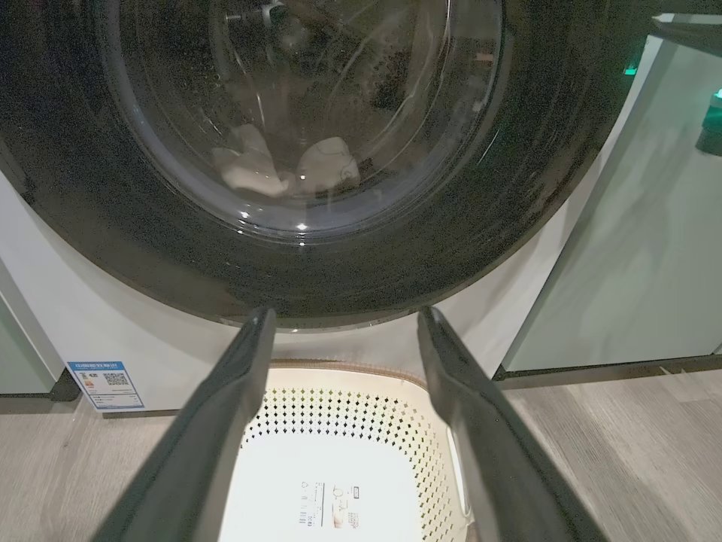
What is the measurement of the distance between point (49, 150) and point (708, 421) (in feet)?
3.345

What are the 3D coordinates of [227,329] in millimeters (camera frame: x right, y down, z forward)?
(-165, 72, 447)

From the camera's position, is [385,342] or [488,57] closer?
[488,57]

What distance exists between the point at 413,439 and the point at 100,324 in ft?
1.378

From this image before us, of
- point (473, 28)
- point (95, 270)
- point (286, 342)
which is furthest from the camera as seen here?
point (286, 342)

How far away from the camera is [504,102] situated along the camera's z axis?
0.297 m

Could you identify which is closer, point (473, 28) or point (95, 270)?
point (473, 28)

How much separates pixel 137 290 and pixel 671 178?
1.902 ft

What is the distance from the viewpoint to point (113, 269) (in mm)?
335

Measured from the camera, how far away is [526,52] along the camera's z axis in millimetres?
270

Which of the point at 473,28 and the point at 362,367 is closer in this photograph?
the point at 473,28

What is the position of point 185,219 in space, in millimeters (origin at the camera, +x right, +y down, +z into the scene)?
(-169, -49, 344)

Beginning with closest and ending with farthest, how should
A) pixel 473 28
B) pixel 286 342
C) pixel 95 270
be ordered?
pixel 473 28
pixel 95 270
pixel 286 342

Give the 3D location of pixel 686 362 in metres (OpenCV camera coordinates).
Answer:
(0.679, 0.192, 0.772)

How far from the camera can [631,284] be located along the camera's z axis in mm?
505

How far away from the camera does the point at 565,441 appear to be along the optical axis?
0.598m

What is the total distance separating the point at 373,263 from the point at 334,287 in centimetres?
4.8

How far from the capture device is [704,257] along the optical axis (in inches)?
19.59

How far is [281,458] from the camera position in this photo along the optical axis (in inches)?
20.34

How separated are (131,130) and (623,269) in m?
0.580

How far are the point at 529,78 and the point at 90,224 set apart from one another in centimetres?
38.2

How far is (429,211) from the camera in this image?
360mm

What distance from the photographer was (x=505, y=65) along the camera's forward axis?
0.924ft
